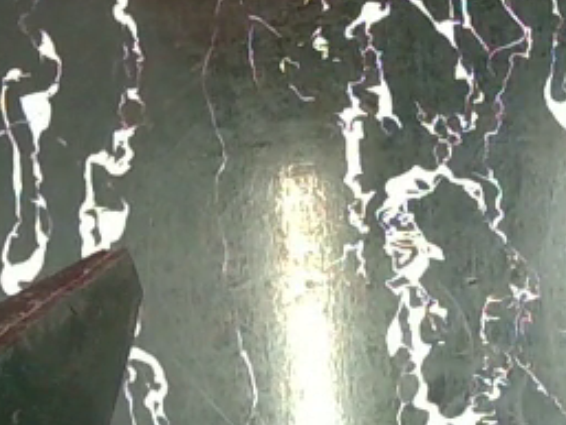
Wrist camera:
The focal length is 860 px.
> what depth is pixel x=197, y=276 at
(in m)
0.400
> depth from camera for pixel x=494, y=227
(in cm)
37.6
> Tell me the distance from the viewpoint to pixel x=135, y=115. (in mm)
399
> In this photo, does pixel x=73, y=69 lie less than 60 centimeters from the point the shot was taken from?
yes
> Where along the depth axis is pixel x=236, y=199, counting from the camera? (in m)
0.394
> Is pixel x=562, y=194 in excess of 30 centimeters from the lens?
yes
